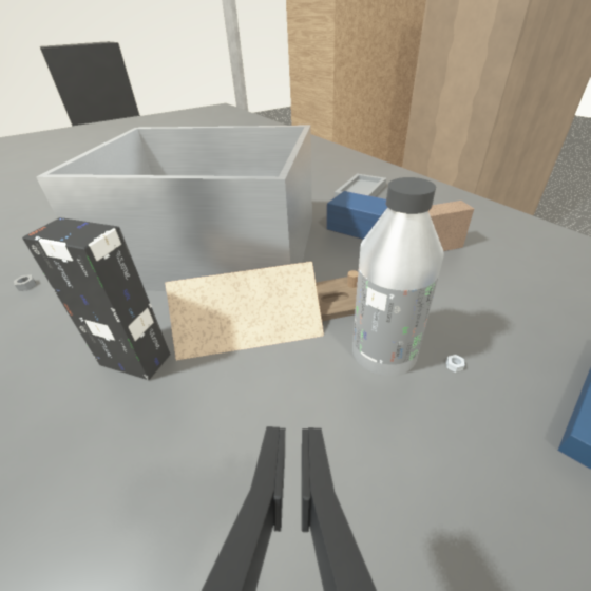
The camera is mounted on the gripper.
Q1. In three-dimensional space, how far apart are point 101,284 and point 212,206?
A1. 131 mm

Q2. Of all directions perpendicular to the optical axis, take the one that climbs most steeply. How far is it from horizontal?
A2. 51 degrees

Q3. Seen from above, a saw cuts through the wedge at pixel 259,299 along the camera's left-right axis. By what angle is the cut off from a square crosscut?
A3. 82 degrees

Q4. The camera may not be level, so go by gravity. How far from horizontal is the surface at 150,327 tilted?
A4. 90 degrees

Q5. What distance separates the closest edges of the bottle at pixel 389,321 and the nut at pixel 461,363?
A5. 25 mm

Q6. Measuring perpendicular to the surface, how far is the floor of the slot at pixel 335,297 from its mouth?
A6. 5 mm

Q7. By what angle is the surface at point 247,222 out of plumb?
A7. 0 degrees

